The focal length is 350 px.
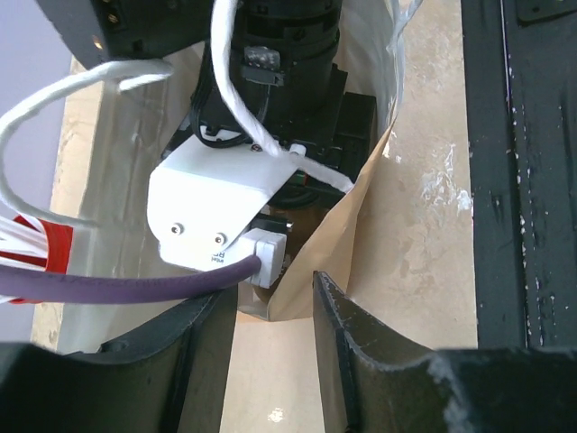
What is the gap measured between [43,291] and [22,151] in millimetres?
690

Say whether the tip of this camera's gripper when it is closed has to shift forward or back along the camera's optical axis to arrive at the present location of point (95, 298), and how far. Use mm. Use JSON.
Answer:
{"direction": "back", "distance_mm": 59}

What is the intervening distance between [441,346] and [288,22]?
323 mm

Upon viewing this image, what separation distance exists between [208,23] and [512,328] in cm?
35.0

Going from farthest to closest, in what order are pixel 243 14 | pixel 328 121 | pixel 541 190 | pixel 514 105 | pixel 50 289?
pixel 514 105 > pixel 541 190 > pixel 328 121 > pixel 243 14 > pixel 50 289

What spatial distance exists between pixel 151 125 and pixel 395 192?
26.6 centimetres

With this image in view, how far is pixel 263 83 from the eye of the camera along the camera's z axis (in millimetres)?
168

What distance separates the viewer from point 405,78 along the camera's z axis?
1.319 feet

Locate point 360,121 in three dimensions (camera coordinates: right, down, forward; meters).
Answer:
(0.042, -0.062, 0.221)

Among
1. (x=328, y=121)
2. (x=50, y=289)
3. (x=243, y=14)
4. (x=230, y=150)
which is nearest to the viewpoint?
(x=50, y=289)

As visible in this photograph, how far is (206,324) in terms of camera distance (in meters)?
0.090

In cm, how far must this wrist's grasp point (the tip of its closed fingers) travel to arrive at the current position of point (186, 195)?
5.1

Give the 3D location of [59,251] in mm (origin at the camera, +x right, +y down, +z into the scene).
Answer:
(-264, 36, 392)

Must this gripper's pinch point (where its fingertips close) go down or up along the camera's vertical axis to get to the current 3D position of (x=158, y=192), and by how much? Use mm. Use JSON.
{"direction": "up", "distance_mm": 36}

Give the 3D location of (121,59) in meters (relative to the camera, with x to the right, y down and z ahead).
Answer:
(-0.054, -0.050, 0.109)

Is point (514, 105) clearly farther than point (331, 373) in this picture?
Yes

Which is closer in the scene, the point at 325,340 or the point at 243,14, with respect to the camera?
the point at 325,340

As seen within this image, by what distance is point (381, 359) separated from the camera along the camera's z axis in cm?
6.2

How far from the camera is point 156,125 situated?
0.689 ft

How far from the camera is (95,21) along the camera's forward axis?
0.096 metres

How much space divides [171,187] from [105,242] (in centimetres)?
6.7

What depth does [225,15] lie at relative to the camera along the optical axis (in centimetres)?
11.4

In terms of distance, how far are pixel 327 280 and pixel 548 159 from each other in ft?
1.031

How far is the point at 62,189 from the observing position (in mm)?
641

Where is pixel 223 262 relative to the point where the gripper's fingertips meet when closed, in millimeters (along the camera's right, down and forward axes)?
(-22, -6, 2)

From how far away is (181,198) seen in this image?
149mm

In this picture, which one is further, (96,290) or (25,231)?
(25,231)
